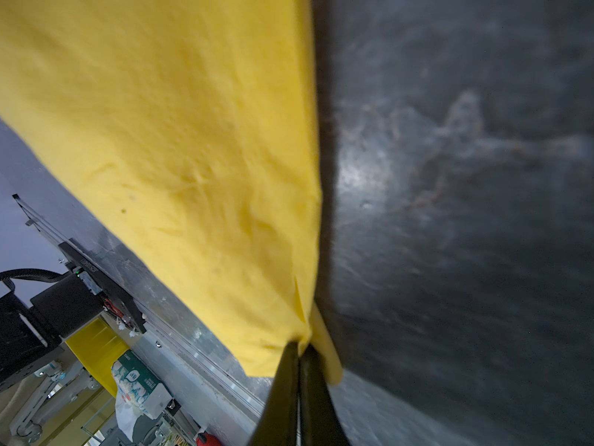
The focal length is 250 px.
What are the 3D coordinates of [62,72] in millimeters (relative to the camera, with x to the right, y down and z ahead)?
(-58, -35, 61)

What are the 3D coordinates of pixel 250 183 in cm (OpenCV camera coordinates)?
(-1.1, -0.9, 6.0)

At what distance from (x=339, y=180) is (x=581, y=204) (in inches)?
1.44

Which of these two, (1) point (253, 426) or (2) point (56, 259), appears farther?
(2) point (56, 259)

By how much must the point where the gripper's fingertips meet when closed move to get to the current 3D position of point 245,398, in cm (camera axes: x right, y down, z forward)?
(-4.1, 8.7, 11.4)

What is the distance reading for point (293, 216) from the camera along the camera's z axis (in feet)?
0.20

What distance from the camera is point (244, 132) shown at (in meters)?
0.05

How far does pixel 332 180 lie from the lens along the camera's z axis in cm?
5.5

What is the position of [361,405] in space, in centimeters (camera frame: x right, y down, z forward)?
(2.5, 6.8, 10.2)

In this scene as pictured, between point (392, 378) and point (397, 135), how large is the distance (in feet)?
0.24

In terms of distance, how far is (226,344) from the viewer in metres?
0.12

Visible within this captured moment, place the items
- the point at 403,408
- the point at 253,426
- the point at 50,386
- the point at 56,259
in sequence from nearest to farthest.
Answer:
the point at 403,408, the point at 253,426, the point at 56,259, the point at 50,386

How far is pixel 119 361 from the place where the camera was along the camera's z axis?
627 millimetres

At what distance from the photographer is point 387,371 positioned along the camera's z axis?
80 mm

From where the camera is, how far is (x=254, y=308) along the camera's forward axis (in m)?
0.09

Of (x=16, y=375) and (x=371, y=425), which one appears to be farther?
(x=16, y=375)

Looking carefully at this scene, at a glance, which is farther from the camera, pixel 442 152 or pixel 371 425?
pixel 371 425

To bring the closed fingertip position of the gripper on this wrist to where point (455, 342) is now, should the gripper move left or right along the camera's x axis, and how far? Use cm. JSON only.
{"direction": "right", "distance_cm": 3.8}

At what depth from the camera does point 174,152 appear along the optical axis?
0.197 ft

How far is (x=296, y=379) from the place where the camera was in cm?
7.5

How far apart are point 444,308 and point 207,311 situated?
0.09 metres

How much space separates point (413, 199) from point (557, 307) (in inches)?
1.14

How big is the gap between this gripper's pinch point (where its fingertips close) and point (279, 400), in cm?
2.9

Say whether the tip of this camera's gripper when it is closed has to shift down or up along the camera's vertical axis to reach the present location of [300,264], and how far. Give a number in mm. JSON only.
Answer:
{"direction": "up", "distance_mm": 37}

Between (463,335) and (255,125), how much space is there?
6.3 cm

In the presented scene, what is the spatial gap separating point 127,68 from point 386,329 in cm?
8.7

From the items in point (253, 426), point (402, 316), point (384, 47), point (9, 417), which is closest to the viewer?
point (384, 47)
